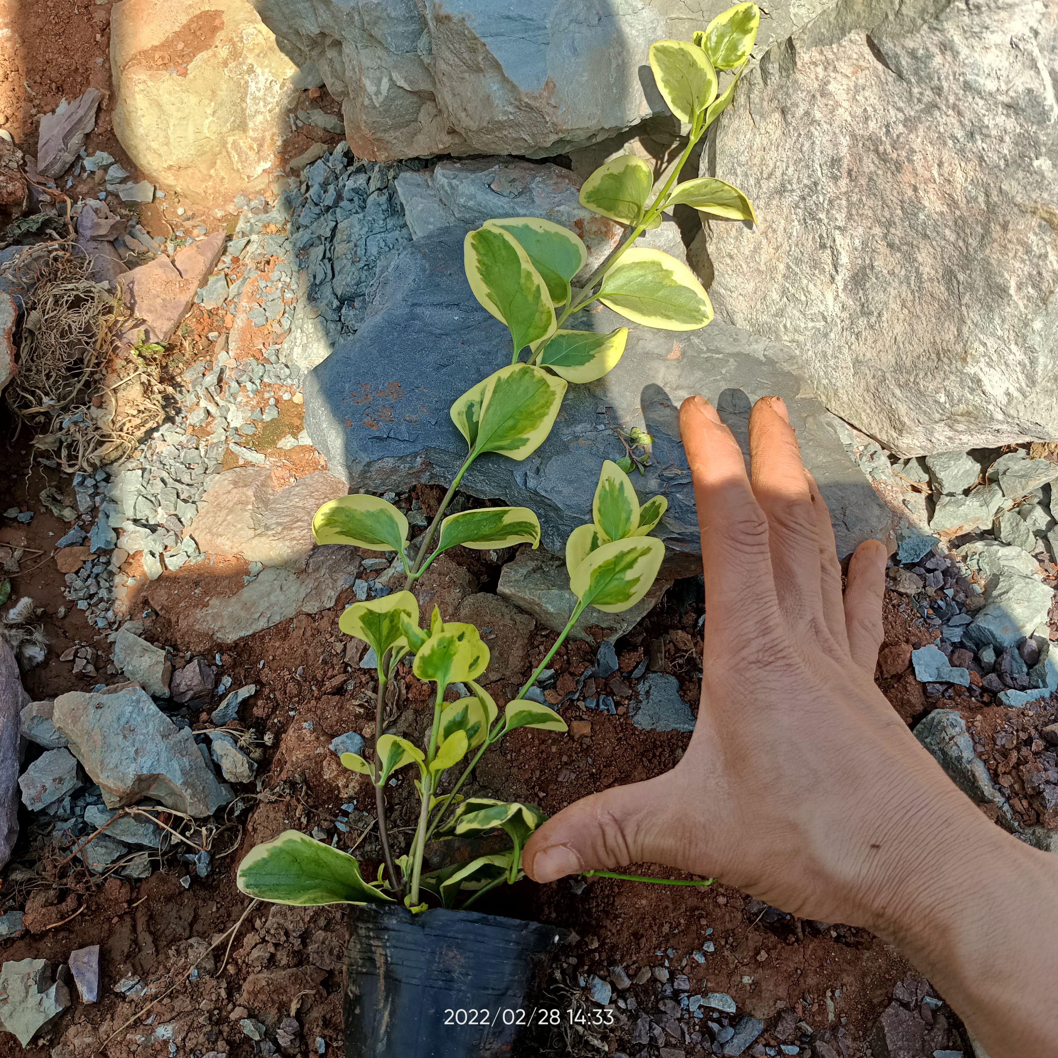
Operator: Pick the nearer of the tan rock at (262, 515) and the variegated plant at (517, 429).
Robot: variegated plant
Operator: Camera distance of the small stone at (143, 663), in centimeters?
Robot: 46.0
Operator: From the camera, how far is the plant stem at (379, 788), in centimeters?
Robot: 37.8
Operator: For this image, determine the depth of the flat slate rock at (554, 482). Use centimeters.
Robot: 42.4
Operator: How far is the spot at pixel (378, 343) from me, looking through this camera, in centimeters?
Robot: 45.1
Operator: How far away does the spot at pixel (705, 897) sit from the point where this was shot, in centimeters?
Robot: 40.3
Operator: Estimate the camera's range to the spot at pixel (885, 900). Use centimeters.
Robot: 34.6
